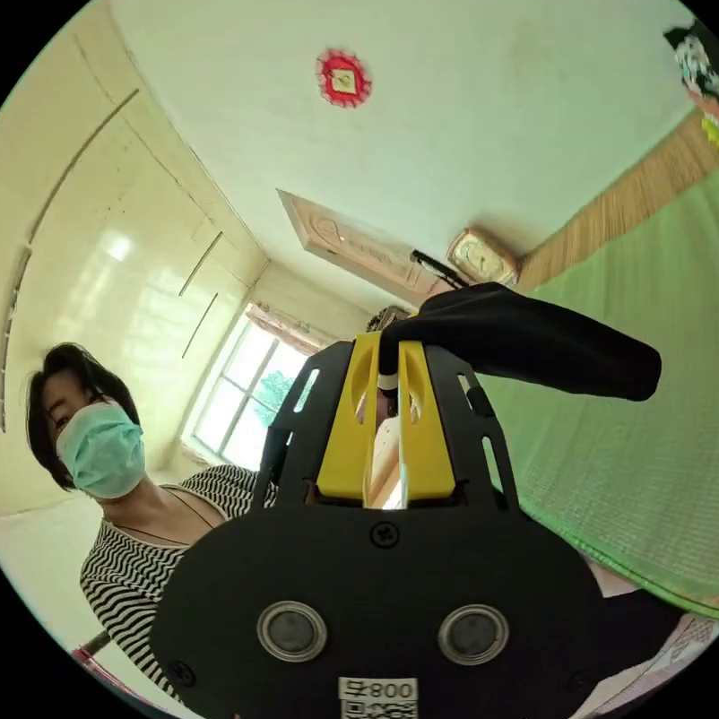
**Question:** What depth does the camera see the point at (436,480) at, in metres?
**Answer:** Around 0.062 metres.

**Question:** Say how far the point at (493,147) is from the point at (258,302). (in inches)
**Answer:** Around 141.8 inches.

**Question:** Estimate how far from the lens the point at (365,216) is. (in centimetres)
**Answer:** Around 148.4 centimetres.

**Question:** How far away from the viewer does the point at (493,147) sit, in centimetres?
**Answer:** Around 61.9 centimetres.

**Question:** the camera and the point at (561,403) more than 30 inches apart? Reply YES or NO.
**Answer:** NO.

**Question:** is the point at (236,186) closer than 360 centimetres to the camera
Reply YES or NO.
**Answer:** YES.

